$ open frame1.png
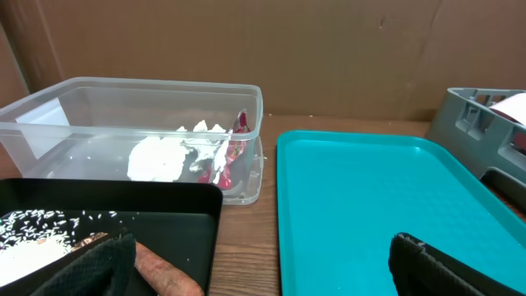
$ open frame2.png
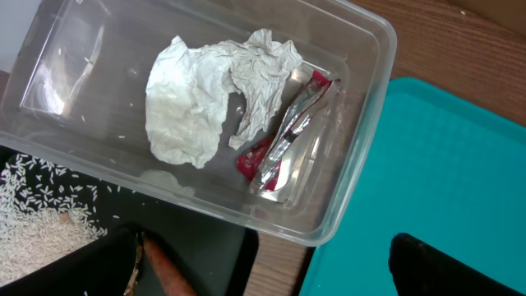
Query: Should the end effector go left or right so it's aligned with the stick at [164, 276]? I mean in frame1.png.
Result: Left
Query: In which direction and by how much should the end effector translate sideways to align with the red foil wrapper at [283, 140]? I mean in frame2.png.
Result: 2.0 cm right
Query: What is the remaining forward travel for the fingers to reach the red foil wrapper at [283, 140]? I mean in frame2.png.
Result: About 17.5 cm
